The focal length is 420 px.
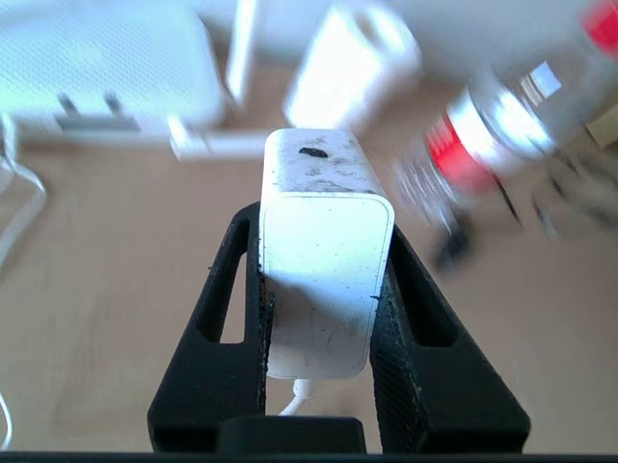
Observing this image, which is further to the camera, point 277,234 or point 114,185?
point 114,185

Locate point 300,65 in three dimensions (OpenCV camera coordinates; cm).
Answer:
(-1.0, -17.2, 43.7)

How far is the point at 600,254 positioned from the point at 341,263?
49.7 centimetres

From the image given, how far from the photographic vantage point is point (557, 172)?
544 millimetres

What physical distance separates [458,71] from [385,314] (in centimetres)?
48.7

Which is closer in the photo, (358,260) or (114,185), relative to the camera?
(358,260)

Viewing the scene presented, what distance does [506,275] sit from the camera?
426 millimetres

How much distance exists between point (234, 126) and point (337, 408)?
0.27 metres

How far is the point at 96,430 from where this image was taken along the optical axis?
25.3 centimetres

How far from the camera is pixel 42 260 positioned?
0.29m

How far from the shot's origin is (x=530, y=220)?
480 mm

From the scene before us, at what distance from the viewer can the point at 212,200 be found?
1.155 ft

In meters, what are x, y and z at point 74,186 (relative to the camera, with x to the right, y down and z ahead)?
(-0.185, -0.036, 0.318)

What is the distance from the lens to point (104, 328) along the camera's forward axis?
279mm

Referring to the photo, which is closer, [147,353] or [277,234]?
[277,234]

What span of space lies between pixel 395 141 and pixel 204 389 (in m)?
0.43

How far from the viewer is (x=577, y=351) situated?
1.325 feet

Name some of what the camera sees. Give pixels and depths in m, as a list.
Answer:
- adapter (324, 257): 0.098 m
